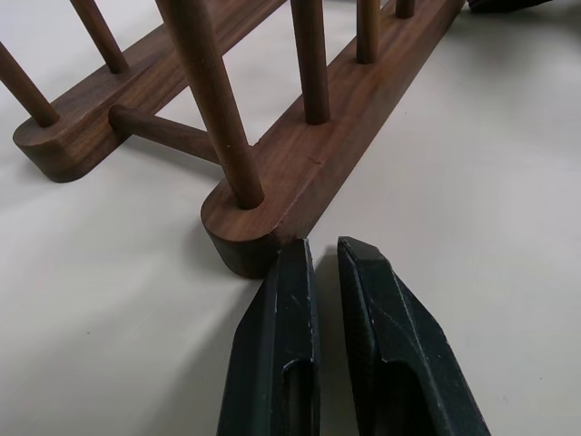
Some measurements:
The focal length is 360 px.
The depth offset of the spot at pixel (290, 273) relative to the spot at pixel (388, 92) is -5 centimeters.
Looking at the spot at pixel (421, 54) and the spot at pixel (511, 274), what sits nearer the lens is the spot at pixel (511, 274).
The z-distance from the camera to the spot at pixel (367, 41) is 12 centimeters.
